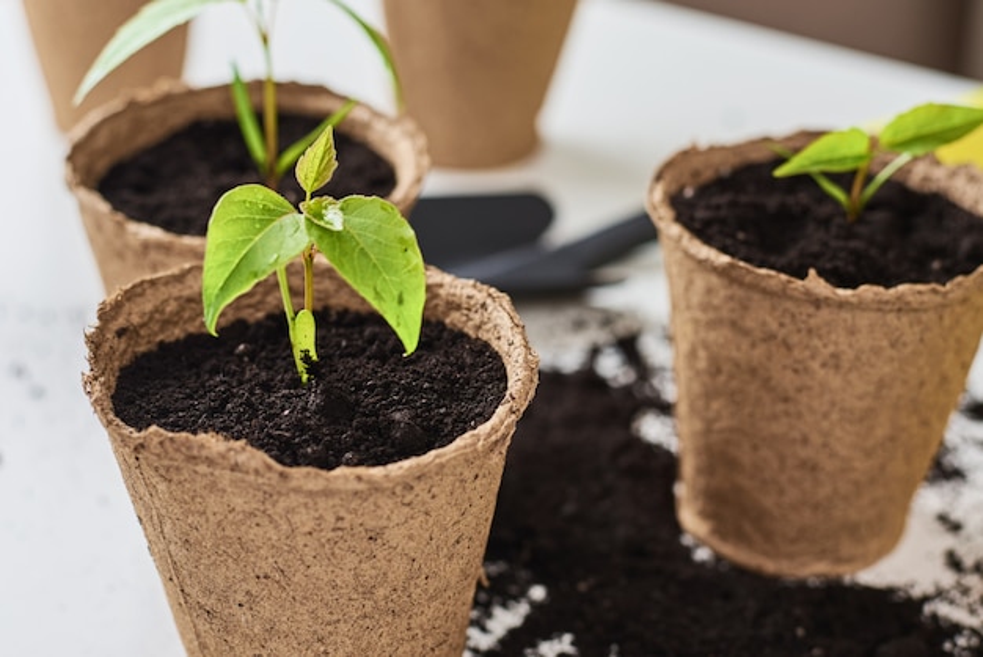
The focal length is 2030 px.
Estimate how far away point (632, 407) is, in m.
0.507
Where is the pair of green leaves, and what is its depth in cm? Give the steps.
Position in the image: (306, 231)
Opposite edges: (209, 231), (423, 272)
Size in pixels = sqrt((423 - 209)^2 + (272 - 231)^2) = 218 px
Real size ≈ 3.7 cm
Distance = focal length * real size / size in pixels = 2030 * 3.7 / 218 = 34.5 cm
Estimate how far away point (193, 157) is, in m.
0.486
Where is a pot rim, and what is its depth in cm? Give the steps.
Position in the image: (310, 475)
Opposite edges: (90, 400), (536, 374)
Size in pixels = sqrt((536 - 90)^2 + (400 - 374)^2) = 447 px
Real size ≈ 7.9 cm
Distance = focal length * real size / size in pixels = 2030 * 7.9 / 447 = 35.9 cm
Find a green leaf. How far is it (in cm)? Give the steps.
Position in the image: (379, 261)
Opposite edges: (343, 198), (418, 341)
Size in pixels = sqrt((418 - 343)^2 + (341 - 198)^2) = 161 px
Real size ≈ 2.8 cm
Distance = focal length * real size / size in pixels = 2030 * 2.8 / 161 = 35.3 cm
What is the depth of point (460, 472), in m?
0.356
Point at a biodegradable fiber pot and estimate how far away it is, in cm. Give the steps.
Position in the image: (308, 517)
Opposite edges: (101, 420), (481, 555)
Size in pixels = sqrt((481 - 101)^2 + (555 - 420)^2) = 403 px
Real size ≈ 7.2 cm
Distance = focal length * real size / size in pixels = 2030 * 7.2 / 403 = 36.3 cm
